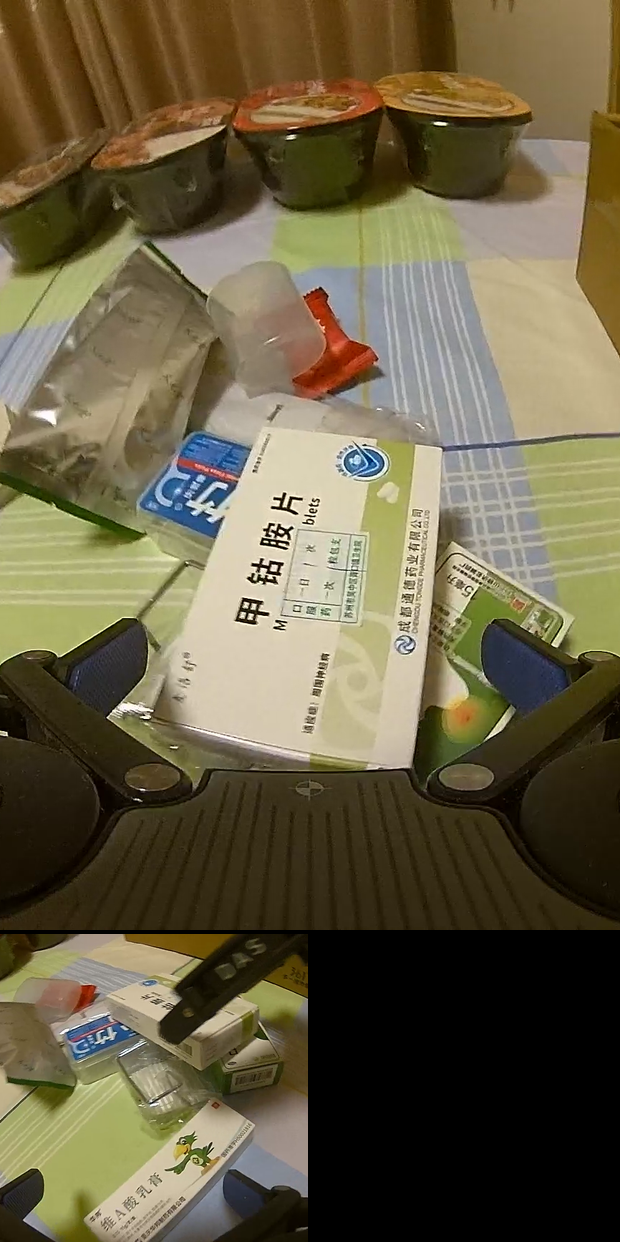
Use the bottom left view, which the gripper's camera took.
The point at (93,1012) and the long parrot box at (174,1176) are 195 millimetres apart.
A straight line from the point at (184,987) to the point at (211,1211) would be 138 millimetres long.
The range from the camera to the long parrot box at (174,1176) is 161 millimetres.
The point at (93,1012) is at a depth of 283 millimetres.
